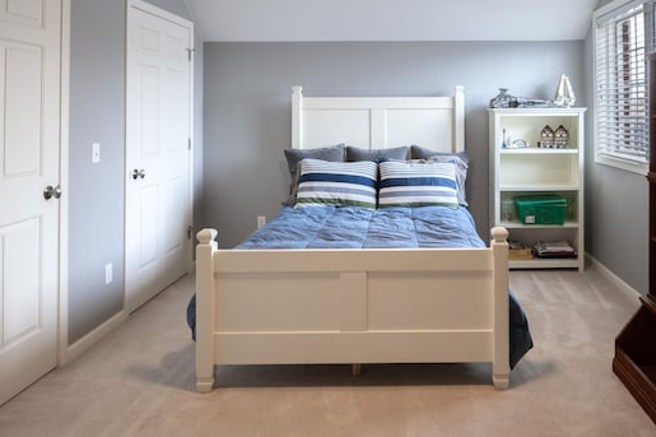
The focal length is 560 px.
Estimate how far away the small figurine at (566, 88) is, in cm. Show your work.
Endpoints: (564, 74), (564, 107)
Physical size ≈ 26.4 cm
Apparent size = 107 − 74 = 33 px
Distance from the camera = focal length × physical size ÷ apparent size = 560 × 26.4 ÷ 33 = 448.0 cm
